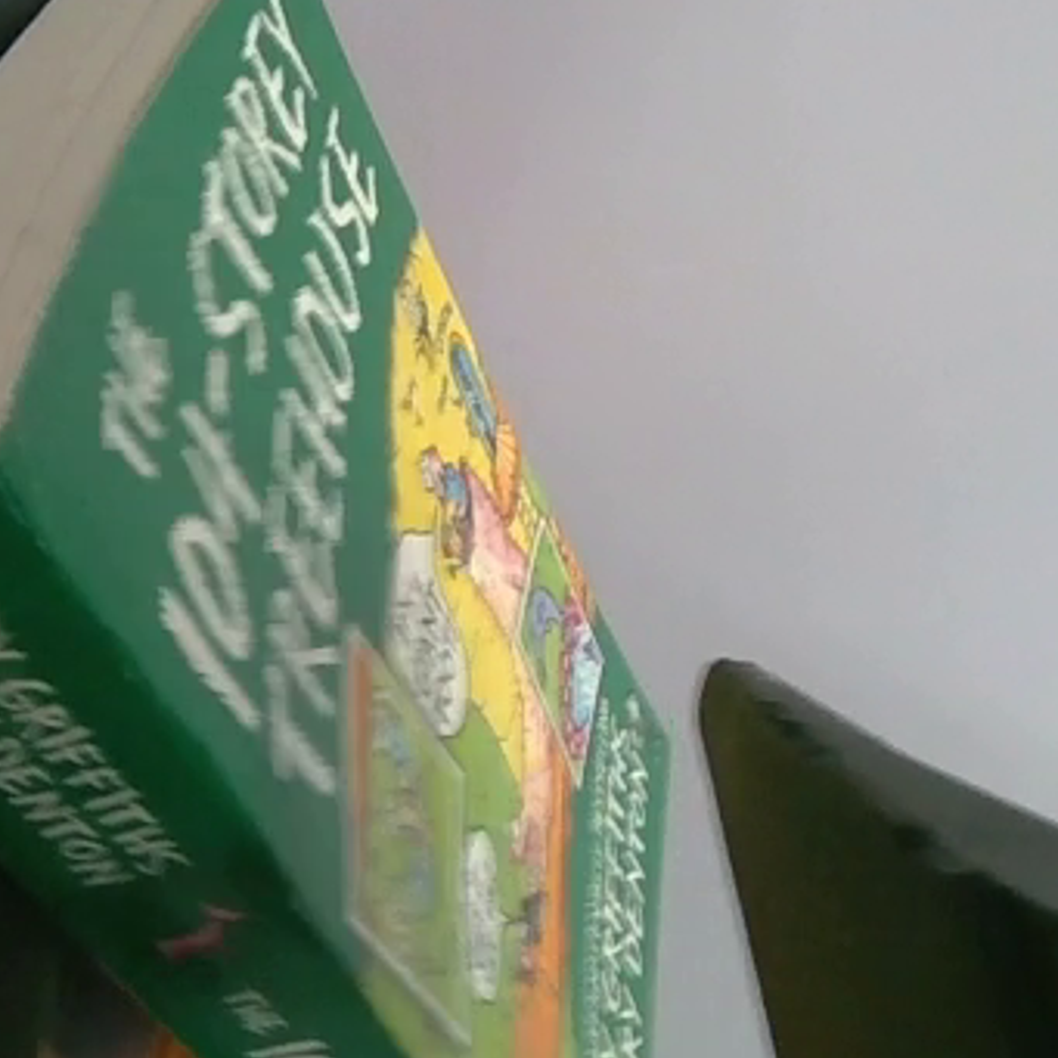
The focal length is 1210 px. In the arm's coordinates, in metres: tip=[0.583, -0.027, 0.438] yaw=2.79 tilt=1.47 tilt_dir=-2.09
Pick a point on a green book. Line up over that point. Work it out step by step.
Green book: pixel (134, 494)
Spot straight below the gripper: (411, 692)
Gap right in the picture ≈ -0.061 m
Gap up in the picture ≈ -0.006 m, after correcting for the viewing angle (in raw pixels, the point is above the landing spot)
Picture right, in the arm's axes = (cos(yaw), sin(yaw)) = (cos(2.79), sin(2.79)) = (-0.939, 0.344)
Picture up, in the arm's axes = (-sin(yaw), cos(yaw)) = (-0.344, -0.939)
Move = gap right * picture right + gap up * picture up = -0.061 * (-0.939, 0.344) + (-0.006) * (-0.344, -0.939) = (0.059, -0.015) m
Goal = tip + move = (0.583, -0.027) + (0.059, -0.015) = (0.642, -0.042) m
Length of the move = sqrt(0.059^2 + (-0.015)^2) = 0.061 m
Already lined up (within 0.02 m)? 0.061 >= 0.02, so no
